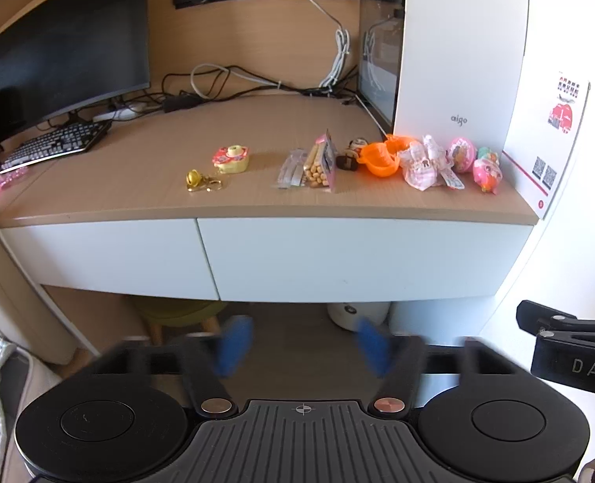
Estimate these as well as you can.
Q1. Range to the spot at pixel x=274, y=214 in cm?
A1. approximately 32.9 centimeters

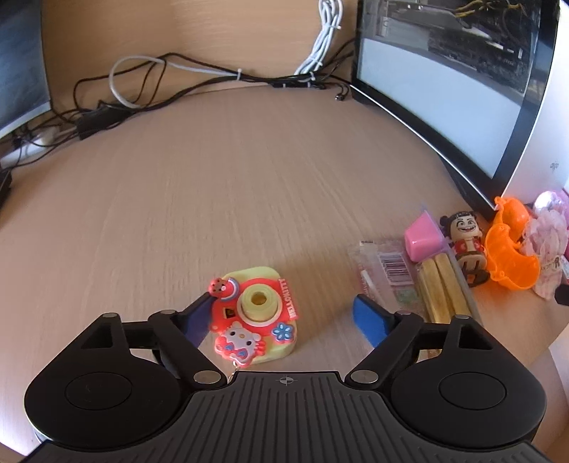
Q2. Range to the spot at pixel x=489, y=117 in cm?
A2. approximately 16.7 centimeters

